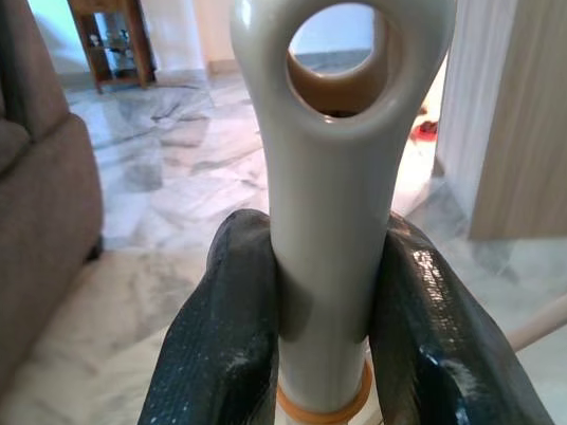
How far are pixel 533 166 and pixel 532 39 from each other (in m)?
0.336

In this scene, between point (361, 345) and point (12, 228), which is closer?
point (361, 345)

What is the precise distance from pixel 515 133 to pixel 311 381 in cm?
116.7

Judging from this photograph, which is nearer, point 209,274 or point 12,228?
point 209,274

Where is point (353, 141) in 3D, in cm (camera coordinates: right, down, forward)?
(1.0, -1.0, 6.0)

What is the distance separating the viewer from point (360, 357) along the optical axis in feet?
0.316

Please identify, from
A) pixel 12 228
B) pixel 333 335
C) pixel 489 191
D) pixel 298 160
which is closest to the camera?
pixel 298 160

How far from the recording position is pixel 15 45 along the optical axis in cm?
94.6

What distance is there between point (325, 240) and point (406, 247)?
0.018 metres

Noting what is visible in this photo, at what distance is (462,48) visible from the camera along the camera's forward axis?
1.249 metres

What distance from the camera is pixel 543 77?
999 mm

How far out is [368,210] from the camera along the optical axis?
0.068 metres

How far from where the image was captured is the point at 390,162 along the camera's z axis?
0.215ft

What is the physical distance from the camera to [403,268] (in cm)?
7.5

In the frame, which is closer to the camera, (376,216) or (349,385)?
(376,216)

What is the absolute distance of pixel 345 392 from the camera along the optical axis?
0.101m

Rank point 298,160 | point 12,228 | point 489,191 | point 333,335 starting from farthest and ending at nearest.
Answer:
1. point 489,191
2. point 12,228
3. point 333,335
4. point 298,160

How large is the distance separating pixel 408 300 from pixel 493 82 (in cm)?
115.7

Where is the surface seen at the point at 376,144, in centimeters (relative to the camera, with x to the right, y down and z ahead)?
(1.3, -1.0, 6.2)

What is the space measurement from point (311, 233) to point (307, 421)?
0.196 ft

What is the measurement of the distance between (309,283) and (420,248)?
0.83 inches

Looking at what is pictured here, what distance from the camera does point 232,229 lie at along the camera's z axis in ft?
0.279

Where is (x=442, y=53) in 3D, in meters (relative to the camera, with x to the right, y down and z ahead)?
(0.023, -0.023, 0.061)
